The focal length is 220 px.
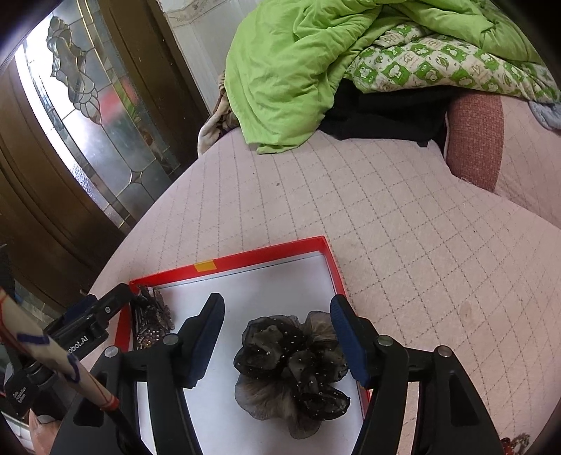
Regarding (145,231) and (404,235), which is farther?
(145,231)

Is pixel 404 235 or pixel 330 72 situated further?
pixel 330 72

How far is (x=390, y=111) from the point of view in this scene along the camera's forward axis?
0.301 metres

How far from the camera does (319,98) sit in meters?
0.324

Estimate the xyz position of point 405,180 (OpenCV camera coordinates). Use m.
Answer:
(0.187, -0.088, 0.265)

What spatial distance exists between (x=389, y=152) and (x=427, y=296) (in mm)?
245

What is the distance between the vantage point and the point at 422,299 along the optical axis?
17.3cm

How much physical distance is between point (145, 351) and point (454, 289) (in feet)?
0.854

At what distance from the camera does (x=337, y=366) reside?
11.9 cm

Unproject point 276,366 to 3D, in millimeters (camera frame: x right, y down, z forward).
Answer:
(0, 88, 132)

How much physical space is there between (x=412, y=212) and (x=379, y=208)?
1.79 inches

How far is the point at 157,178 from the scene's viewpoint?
72.0 cm

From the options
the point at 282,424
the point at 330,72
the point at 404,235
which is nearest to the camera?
the point at 282,424

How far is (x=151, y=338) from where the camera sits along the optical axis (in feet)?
0.561

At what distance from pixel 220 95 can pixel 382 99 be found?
1.290 feet

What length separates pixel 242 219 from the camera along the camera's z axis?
304 mm

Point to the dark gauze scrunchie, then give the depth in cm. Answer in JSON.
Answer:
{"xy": [291, 364], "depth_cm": 12.3}

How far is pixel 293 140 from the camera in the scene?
35.4 cm
